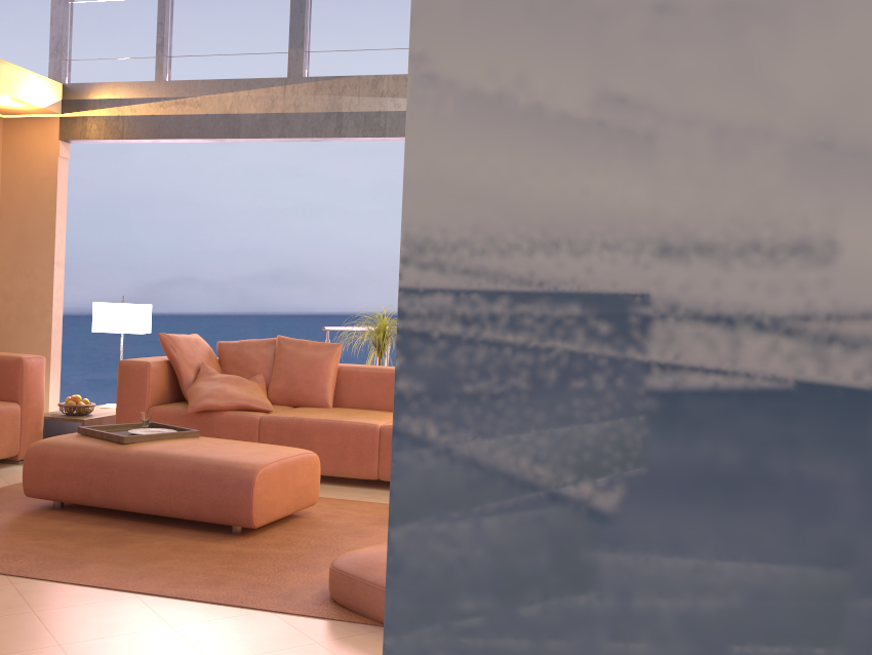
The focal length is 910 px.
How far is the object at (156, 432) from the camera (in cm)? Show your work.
Endpoints: (128, 432), (177, 432)
Actual size: about 24.8 cm
Size in pixels = 177 - 128 = 49 px
Distance from the camera = focal length * actual size / size in pixels = 910 * 24.8 / 49 = 460.6 cm
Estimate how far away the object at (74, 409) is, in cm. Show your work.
Endpoints: (58, 408), (94, 409)
Actual size: about 23.5 cm
Size in pixels = sqrt((94 - 58)^2 + (409 - 408)^2) = 36 px
Distance from the camera = focal length * actual size / size in pixels = 910 * 23.5 / 36 = 594.0 cm
